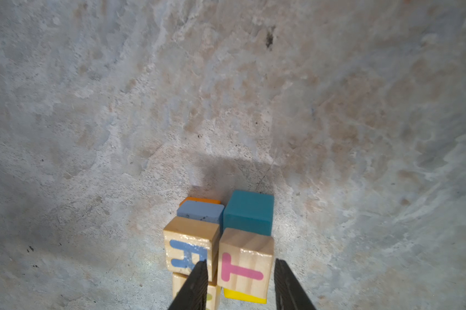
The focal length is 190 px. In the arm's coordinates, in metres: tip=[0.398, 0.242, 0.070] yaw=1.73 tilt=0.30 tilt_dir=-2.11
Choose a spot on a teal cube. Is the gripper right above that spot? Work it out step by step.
Teal cube: at (248, 211)
Spot straight below the gripper: (240, 262)
Offset right in the picture ~ 0.001 m
Offset up in the picture ~ 0.019 m
Picture right, in the arm's axes = (cos(yaw), sin(yaw)) = (cos(1.73), sin(1.73)) = (-0.159, 0.987)
Picture up, in the arm's axes = (-sin(yaw), cos(yaw)) = (-0.987, -0.159)
Move = offset right * picture right + offset up * picture up = 0.001 * (-0.159, 0.987) + 0.019 * (-0.987, -0.159) = (-0.019, -0.002) m
Target = tip + move = (0.398, 0.242) + (-0.019, -0.002) = (0.379, 0.240) m
Length of the move = sqrt((-0.019)**2 + (-0.002)**2) = 0.019 m
Lined up (within 0.02 m)? 0.019 < 0.02, so yes
